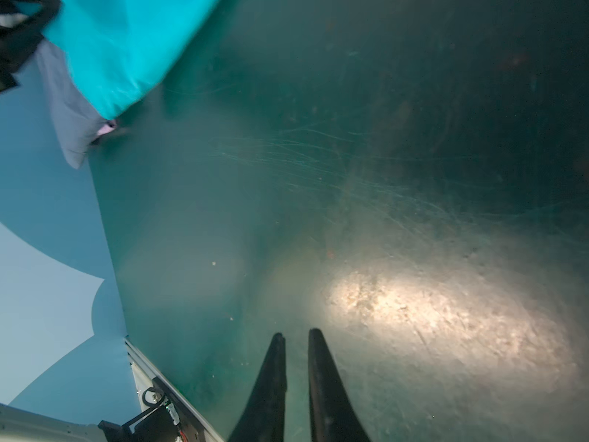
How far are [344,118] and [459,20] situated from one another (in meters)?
0.065

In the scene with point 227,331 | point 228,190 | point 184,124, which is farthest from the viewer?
point 227,331

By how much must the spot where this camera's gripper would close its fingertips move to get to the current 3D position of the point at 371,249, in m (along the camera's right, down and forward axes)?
(0.051, -0.030, 0.060)

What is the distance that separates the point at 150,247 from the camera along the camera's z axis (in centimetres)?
40.6

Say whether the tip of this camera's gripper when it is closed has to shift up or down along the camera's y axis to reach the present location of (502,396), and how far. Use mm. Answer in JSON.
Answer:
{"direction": "down", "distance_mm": 36}

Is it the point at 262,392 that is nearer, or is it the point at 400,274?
the point at 262,392

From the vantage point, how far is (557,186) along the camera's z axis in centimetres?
10.0

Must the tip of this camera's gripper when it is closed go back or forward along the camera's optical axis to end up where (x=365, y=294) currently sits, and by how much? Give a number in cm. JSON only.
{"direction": "forward", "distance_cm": 7.0}

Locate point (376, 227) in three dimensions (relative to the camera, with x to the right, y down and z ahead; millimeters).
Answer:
(50, 3, 151)

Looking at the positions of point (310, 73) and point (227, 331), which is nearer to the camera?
point (310, 73)

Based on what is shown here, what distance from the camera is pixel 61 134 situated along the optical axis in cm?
41.7

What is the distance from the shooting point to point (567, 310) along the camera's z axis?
10.7 cm

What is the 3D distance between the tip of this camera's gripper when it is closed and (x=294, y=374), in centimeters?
15.8

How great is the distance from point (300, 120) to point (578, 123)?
5.19 inches

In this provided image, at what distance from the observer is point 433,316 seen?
14.2cm

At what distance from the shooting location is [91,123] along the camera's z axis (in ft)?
1.204

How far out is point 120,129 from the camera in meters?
0.389

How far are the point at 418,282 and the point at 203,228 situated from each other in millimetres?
225

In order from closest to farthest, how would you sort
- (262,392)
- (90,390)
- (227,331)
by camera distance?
(262,392), (227,331), (90,390)

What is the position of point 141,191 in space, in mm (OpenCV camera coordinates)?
(-240, -44, 381)

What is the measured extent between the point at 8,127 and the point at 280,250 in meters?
0.686

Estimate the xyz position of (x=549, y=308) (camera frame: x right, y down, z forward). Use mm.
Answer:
(110, 35, 110)

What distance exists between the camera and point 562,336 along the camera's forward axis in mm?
110

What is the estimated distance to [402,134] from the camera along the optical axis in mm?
131

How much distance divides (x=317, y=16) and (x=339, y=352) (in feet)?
0.703

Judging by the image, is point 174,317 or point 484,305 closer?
point 484,305

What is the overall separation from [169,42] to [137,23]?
0.100ft
